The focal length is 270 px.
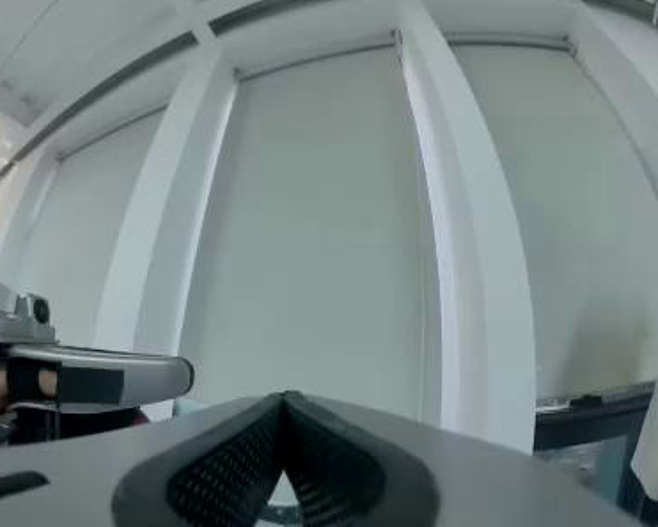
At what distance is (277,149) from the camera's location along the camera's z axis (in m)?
0.847

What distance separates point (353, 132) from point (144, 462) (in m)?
0.905

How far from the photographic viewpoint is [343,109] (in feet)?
2.798

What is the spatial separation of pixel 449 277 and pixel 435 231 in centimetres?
12.2

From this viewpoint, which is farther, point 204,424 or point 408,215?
point 408,215

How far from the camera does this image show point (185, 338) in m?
0.697

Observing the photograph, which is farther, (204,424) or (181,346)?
(181,346)

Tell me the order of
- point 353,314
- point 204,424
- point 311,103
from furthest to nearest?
point 311,103 → point 353,314 → point 204,424

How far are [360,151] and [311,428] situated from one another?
81.0cm

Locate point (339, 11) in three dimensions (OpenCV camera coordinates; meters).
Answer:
(0.075, -1.006, 0.845)

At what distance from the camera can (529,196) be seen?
634mm

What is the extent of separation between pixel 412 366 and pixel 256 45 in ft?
4.365

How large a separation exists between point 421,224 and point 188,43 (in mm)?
1354

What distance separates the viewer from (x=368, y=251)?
2.240 feet

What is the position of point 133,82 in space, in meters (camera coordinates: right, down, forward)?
(-1.013, -0.982, 1.040)

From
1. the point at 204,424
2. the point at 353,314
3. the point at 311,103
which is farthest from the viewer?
the point at 311,103

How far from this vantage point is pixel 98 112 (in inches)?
45.02

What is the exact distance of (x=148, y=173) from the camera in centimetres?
74.4

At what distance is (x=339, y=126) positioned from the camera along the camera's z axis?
32.60 inches

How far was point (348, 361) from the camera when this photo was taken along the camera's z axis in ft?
1.994

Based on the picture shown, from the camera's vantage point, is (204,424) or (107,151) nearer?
(204,424)

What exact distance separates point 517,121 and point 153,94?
1635mm

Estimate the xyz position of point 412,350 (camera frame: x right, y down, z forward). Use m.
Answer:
(0.191, 0.195, 0.591)
